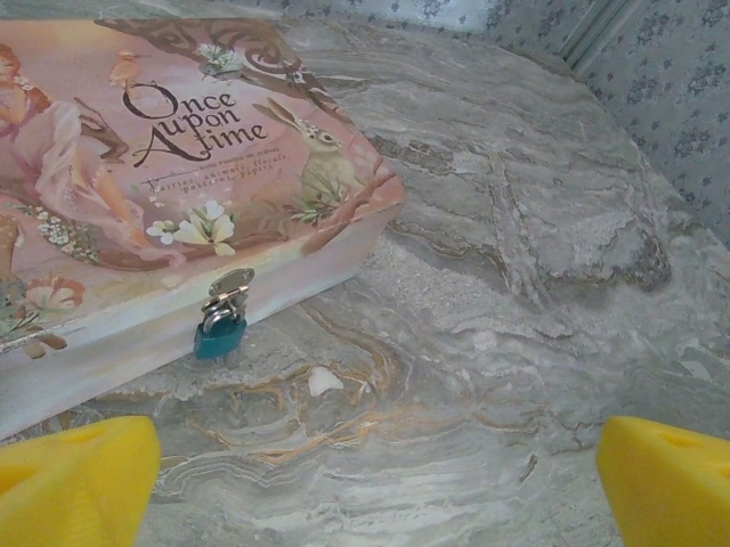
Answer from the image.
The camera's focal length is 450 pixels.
The surface at (494, 456) and the surface at (313, 517): which one is nearer to the camera?

the surface at (313, 517)

What's nearer the camera in this picture, the surface at (572, 217) or the surface at (123, 531)?

the surface at (123, 531)

Determine whether the surface at (176, 242) or the surface at (197, 403) is closer to the camera.

the surface at (176, 242)

Estimate depth: the surface at (682, 364). (in millimeters)

410 mm

